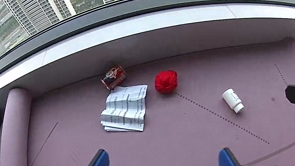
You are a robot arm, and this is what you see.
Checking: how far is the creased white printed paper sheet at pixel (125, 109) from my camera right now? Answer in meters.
0.619 meters
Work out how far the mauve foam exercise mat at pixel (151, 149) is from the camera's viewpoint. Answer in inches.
21.9 inches
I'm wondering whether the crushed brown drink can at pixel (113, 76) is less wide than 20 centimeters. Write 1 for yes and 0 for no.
1
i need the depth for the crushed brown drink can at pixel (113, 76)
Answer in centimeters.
62.1 centimeters
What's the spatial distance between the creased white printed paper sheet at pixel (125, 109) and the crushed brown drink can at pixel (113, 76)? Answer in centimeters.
13.1 centimeters
